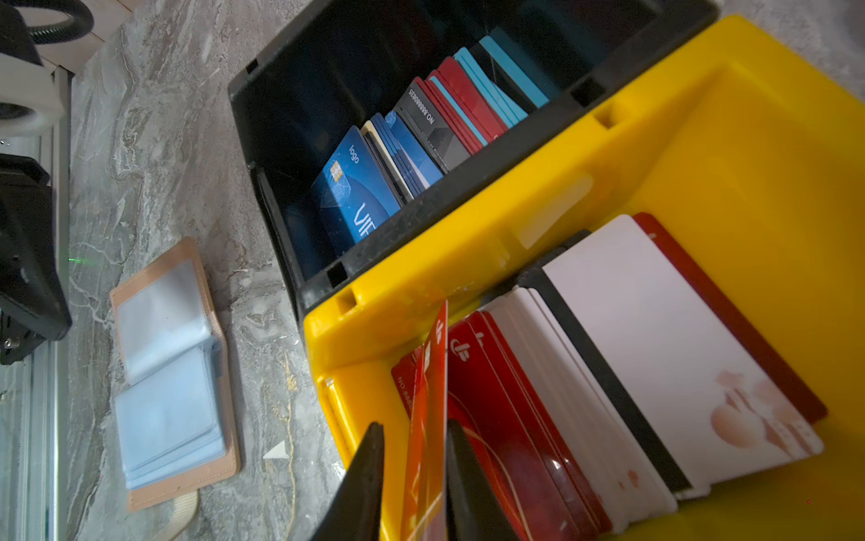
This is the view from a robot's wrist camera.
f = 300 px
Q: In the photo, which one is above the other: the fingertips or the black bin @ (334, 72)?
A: the black bin @ (334, 72)
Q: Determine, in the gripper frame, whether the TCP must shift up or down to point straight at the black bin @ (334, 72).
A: up
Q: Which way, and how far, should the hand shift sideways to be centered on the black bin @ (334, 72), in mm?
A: left 37 millimetres
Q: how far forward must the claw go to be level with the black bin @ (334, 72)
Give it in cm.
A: 11.7 centimetres
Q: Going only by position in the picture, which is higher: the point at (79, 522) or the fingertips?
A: the fingertips
